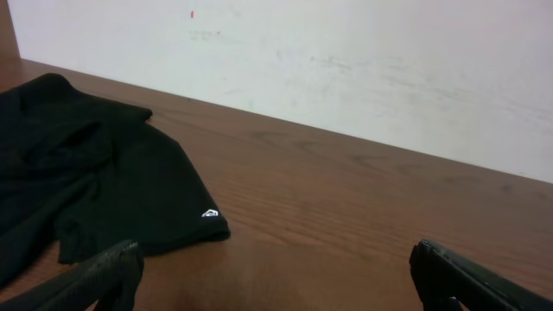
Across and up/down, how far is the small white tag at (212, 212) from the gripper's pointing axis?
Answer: 7 cm to the left, 12 cm down
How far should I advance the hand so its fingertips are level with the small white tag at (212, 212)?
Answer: 18 cm
